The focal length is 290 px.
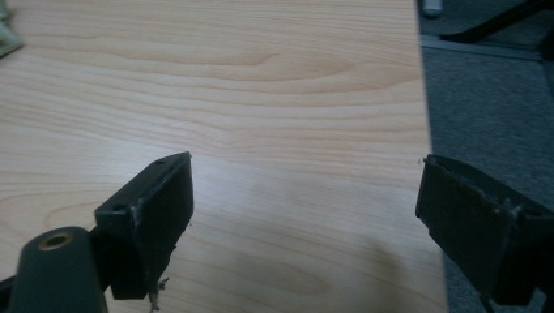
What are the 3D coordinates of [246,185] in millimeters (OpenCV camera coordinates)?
(-14, 14, 135)

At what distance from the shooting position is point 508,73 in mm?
1095

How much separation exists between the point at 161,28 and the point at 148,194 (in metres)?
0.185

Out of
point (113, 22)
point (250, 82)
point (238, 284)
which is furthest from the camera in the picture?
point (113, 22)

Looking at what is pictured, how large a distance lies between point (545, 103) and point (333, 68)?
1.245 metres

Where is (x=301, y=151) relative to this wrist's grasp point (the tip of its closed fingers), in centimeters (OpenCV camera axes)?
(0.4, -0.9, 3.3)

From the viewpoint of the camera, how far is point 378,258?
0.376ft

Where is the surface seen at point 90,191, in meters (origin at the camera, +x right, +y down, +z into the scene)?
(-0.090, 0.017, 0.136)

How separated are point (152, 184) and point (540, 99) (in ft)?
4.521

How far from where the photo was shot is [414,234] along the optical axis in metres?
0.120

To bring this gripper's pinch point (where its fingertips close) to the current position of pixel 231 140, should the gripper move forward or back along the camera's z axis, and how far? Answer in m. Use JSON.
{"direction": "forward", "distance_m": 0.038}

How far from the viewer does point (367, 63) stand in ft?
0.592

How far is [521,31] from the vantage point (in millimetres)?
1228

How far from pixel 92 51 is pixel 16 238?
134 millimetres

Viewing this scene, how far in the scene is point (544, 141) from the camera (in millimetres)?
917

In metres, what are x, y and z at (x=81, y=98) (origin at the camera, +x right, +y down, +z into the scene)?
(-0.119, -0.035, 0.172)

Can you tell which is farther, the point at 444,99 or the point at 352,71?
the point at 444,99

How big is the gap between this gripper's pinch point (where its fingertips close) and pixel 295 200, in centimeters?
2.2

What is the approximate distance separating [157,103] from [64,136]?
5.2 centimetres

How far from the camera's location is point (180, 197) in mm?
87

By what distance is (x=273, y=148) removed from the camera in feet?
0.482

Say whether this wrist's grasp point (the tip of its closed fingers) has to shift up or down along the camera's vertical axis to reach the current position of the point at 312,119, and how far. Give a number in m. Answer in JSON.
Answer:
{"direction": "up", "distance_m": 0.027}

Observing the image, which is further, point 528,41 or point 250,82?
point 528,41

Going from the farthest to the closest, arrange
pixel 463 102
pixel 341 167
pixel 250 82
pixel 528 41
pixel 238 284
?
pixel 528 41 → pixel 463 102 → pixel 250 82 → pixel 341 167 → pixel 238 284

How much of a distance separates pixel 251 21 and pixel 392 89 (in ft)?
0.378

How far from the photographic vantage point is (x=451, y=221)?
78 mm

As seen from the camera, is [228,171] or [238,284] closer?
[238,284]
